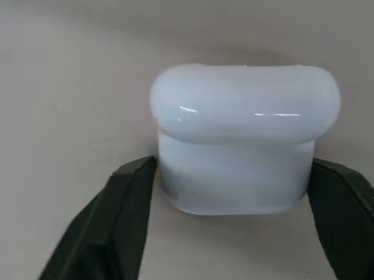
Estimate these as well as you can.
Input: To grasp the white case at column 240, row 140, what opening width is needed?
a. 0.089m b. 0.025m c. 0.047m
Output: c.
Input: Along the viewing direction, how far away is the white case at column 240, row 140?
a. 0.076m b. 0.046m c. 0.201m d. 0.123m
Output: a.
